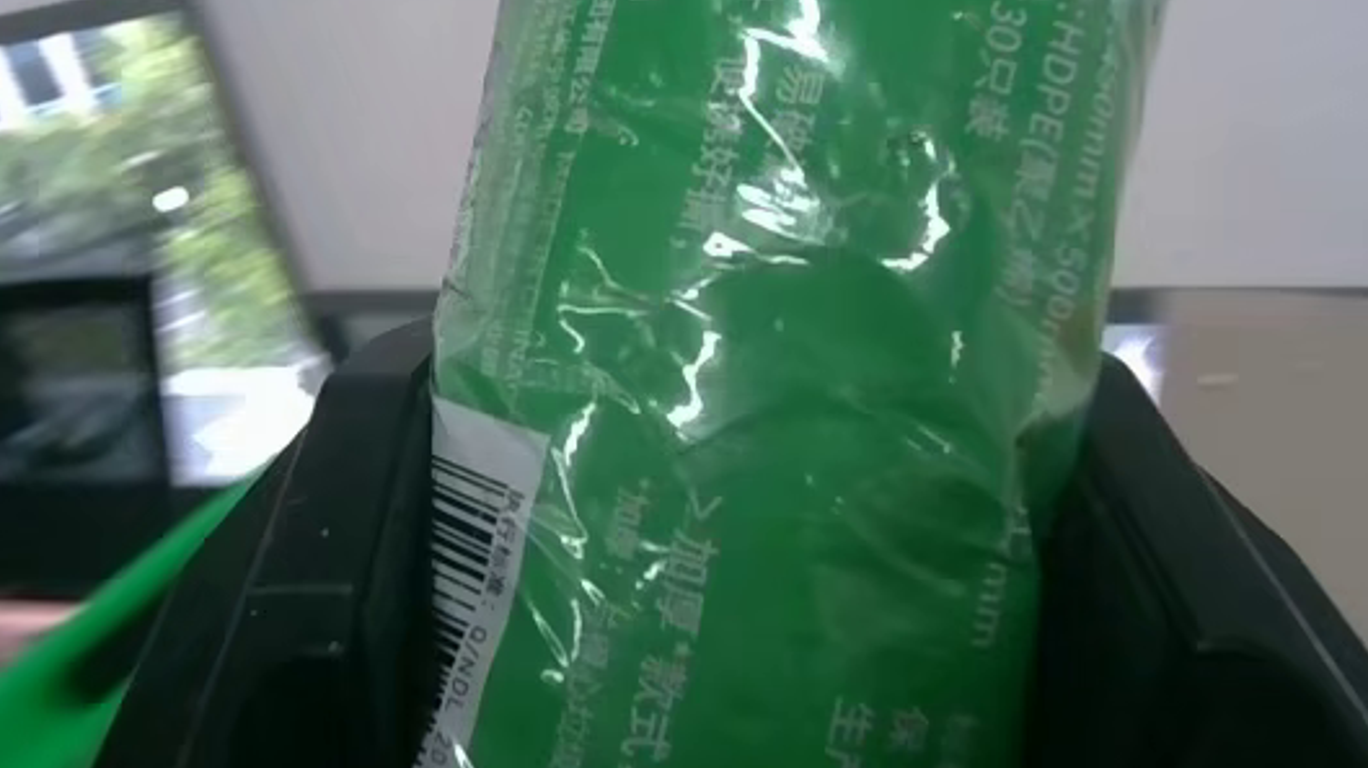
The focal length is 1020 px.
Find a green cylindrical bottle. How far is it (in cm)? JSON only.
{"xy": [777, 296], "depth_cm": 6.1}
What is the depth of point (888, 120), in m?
0.062
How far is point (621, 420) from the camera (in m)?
0.062
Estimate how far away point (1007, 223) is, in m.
0.063
